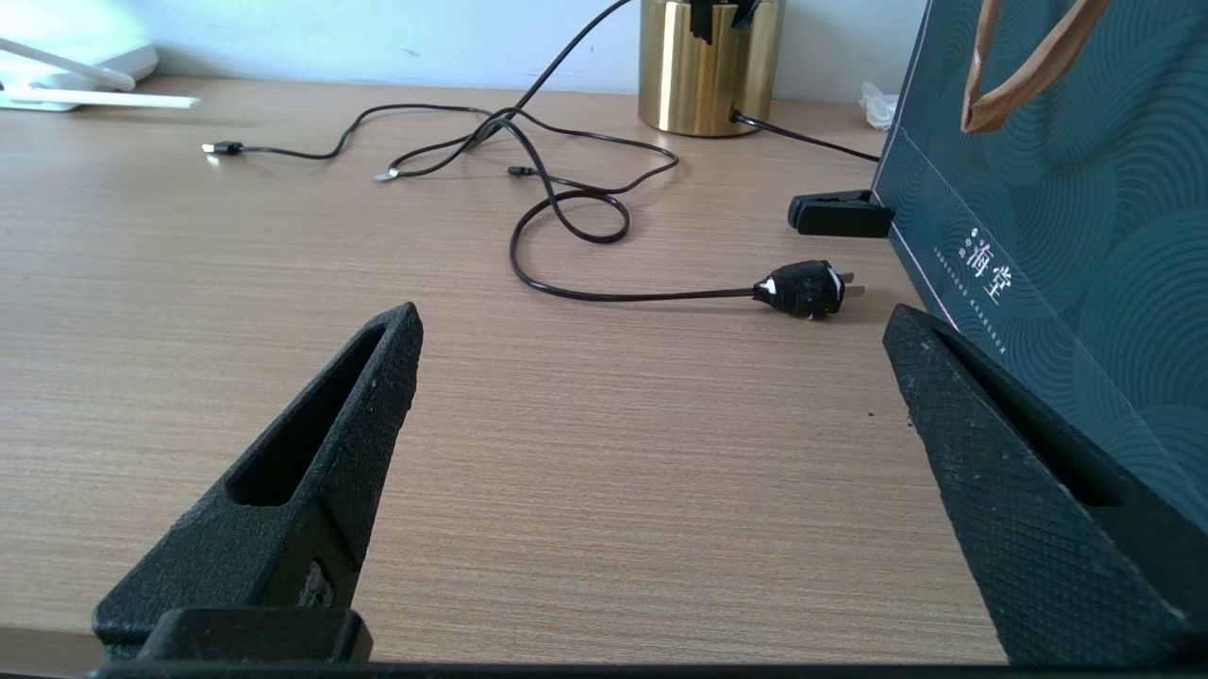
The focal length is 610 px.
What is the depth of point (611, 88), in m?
0.59
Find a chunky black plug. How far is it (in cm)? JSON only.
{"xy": [803, 289], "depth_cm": 29.8}
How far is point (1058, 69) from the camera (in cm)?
17.2
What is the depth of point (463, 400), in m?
0.26
